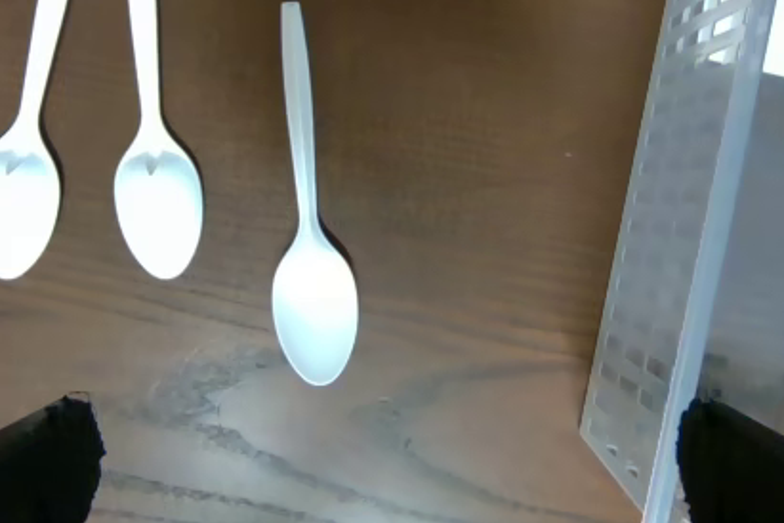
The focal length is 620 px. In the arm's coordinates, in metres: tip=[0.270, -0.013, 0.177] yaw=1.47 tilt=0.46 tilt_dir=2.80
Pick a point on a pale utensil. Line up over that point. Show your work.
Pale utensil: at (16, 178)
Where the gripper would land: (332, 284)
Error right in the image: about -0.136 m
Error up in the image: about 0.046 m
Image right, in the arm's axes = (cos(yaw), sin(yaw)) = (cos(1.47), sin(1.47)) = (0.101, 0.995)
Image up, in the arm's axes = (-sin(yaw), cos(yaw)) = (-0.995, 0.101)
Move = error right * image right + error up * image up = -0.136 * (0.101, 0.995) + 0.046 * (-0.995, 0.101) = (-0.060, -0.131) m
New position = tip + move = (0.270, -0.013) + (-0.060, -0.131) = (0.210, -0.144) m
Length of the move = sqrt((-0.060)^2 + (-0.131)^2) = 0.144 m
Lined up before moving (within 0.02 m)? 0.144 >= 0.02, so no
